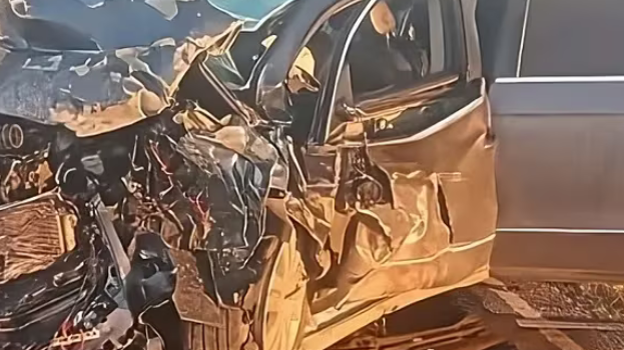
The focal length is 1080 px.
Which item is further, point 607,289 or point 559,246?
point 607,289

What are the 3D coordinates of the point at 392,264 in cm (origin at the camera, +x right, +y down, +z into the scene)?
(28, 31, 378)

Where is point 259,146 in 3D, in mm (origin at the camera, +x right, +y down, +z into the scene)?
(-162, -89, 3352)

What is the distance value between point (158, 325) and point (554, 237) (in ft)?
4.98

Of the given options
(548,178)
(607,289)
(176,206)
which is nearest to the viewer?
(176,206)

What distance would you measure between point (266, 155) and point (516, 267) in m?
1.30

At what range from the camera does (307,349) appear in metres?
3.72

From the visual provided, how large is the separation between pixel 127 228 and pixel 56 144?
352 mm

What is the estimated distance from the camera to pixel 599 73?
4.07 metres

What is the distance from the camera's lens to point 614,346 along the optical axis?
4.46m

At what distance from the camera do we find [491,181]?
3.96 metres

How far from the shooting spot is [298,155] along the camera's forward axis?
3.44m

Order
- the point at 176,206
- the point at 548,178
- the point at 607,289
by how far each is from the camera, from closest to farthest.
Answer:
1. the point at 176,206
2. the point at 548,178
3. the point at 607,289

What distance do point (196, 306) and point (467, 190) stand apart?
3.50 feet

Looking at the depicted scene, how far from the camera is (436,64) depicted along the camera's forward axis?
395 cm

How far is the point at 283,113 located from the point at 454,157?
69 centimetres

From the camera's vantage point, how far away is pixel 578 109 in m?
4.00

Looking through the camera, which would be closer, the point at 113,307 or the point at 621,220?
the point at 113,307

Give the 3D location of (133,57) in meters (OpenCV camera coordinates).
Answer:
(-0.54, -0.36, 3.27)

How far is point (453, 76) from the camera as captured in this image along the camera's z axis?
3.93 meters

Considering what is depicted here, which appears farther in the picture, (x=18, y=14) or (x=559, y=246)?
(x=559, y=246)

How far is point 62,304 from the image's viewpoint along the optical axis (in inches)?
136

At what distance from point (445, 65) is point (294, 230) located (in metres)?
0.89
